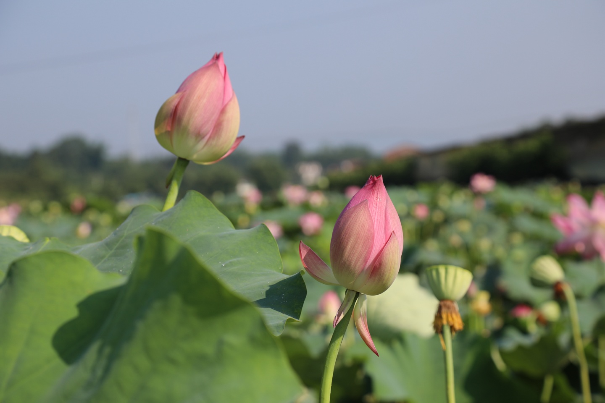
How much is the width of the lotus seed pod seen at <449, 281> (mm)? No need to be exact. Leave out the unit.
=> 41
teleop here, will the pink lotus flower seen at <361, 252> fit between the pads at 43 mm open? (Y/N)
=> N
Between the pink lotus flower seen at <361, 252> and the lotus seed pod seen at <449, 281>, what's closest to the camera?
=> pink lotus flower
